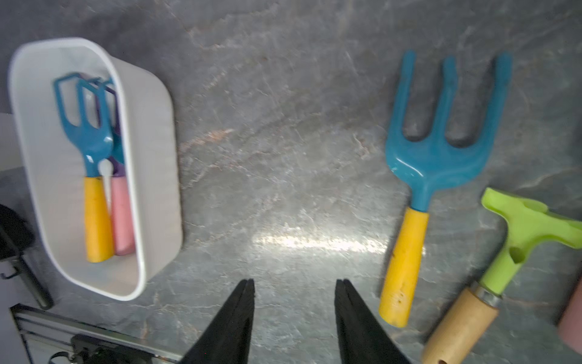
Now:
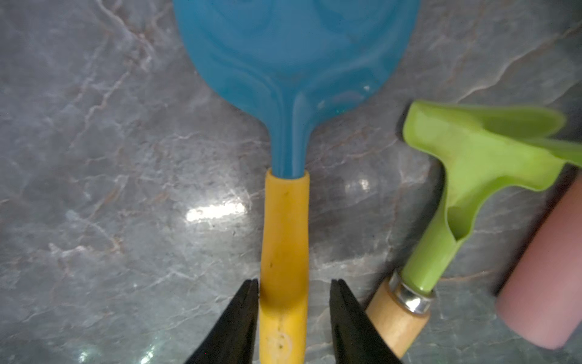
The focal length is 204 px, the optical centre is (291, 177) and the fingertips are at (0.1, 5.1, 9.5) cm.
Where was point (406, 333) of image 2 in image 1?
[482, 316]
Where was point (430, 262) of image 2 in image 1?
[498, 274]
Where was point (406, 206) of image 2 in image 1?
[483, 241]
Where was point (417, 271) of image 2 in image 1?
[489, 279]
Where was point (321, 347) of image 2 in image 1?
[413, 334]
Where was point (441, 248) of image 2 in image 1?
[505, 266]
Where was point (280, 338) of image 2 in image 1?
[400, 296]
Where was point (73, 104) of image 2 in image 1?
[327, 167]
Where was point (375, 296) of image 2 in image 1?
[460, 296]
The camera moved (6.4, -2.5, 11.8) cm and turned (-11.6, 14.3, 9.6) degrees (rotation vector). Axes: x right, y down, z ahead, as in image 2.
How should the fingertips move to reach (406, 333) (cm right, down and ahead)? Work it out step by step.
Same point in image 1: (482, 316)
Lens distortion: small
With the camera's turn undone = (482, 316) rotated by (11.6, -14.3, -9.6) degrees = (404, 224)
Disparity in y = 224 − 333 = -109 px
Pixels from centre = 224 − 177 = 47 px
Depth = (focal length × move down − pixels from centre × move ahead) ÷ disparity = (204 × (-2.5) − 47 × 11.8) ÷ (-109) = (-510 − 554.6) ÷ (-109) = -1064.6 ÷ (-109) = 9.8 cm
Right of the camera ≈ 5.4 cm
Down from the camera ≈ 7.0 cm
From the fingertips = (right, down, depth) − fingertips = (5.4, 7.0, 9.8) − (0.1, 5.1, 9.5) = (5.3, 1.9, 0.3) cm
Between the fingers? no
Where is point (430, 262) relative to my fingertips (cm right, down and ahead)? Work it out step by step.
Same point in image 1: (498, 274)
Lens distortion: small
With the camera's turn undone = (498, 274) rotated by (11.6, -14.3, -9.6) degrees = (414, 191)
Disparity in y = 191 − 262 = -71 px
Pixels from centre = 191 − 177 = 14 px
Depth = (focal length × move down − pixels from centre × move ahead) ÷ disparity = (204 × (-2.5) − 14 × 11.8) ÷ (-71) = (-510 − 165.2) ÷ (-71) = -675.2 ÷ (-71) = 9.5 cm
Right of the camera ≈ 6.4 cm
Down from the camera ≈ 3.7 cm
From the fingertips = (right, down, depth) − fingertips = (6.4, 3.7, 9.5) − (0.1, 5.1, 9.5) = (6.3, -1.4, 0.0) cm
Between the fingers? no
